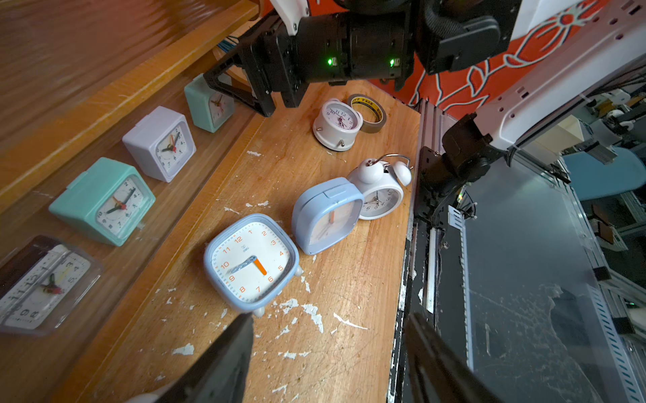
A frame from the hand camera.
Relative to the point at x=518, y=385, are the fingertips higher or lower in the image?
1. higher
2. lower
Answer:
1
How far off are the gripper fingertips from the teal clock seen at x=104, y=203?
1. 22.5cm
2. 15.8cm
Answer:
1
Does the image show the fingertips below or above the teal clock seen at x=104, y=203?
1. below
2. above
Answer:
1
